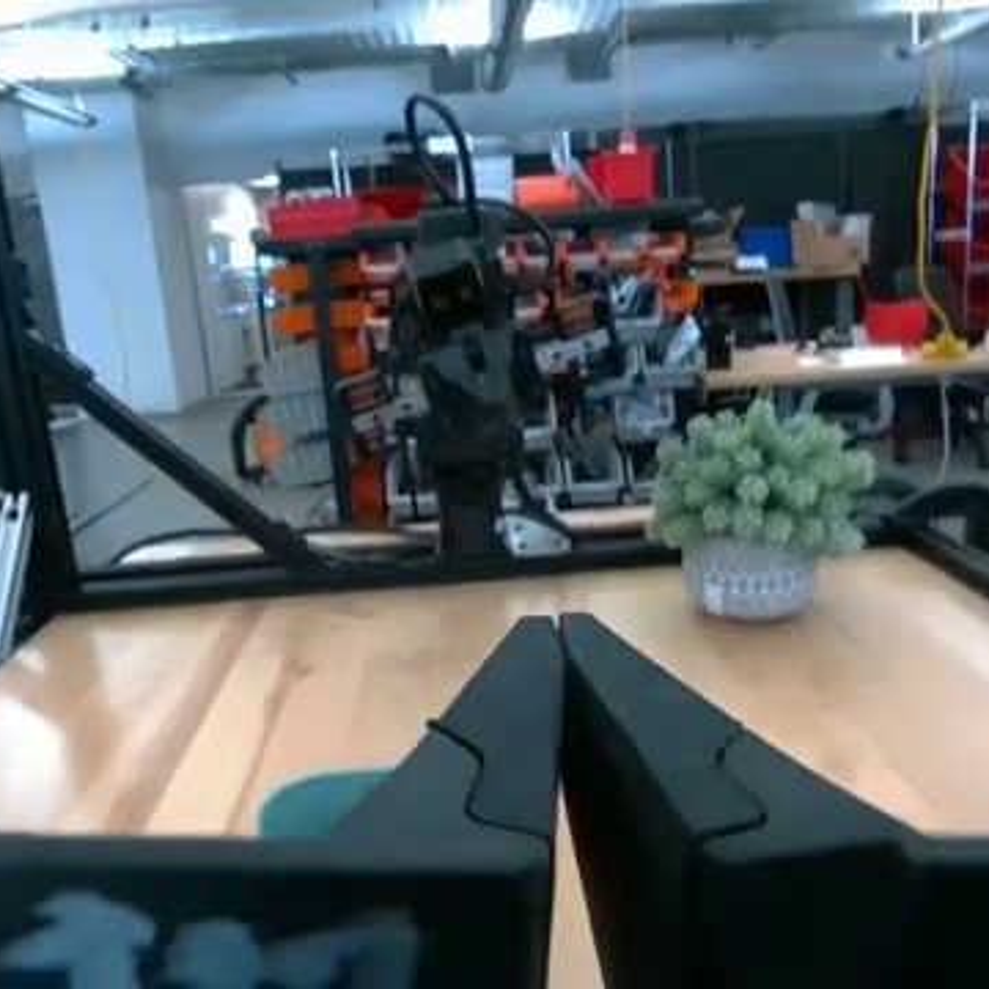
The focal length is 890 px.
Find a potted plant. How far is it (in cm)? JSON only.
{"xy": [765, 479], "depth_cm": 57.3}
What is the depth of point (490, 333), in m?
0.554
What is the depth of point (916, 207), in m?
3.634
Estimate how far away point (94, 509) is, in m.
3.648
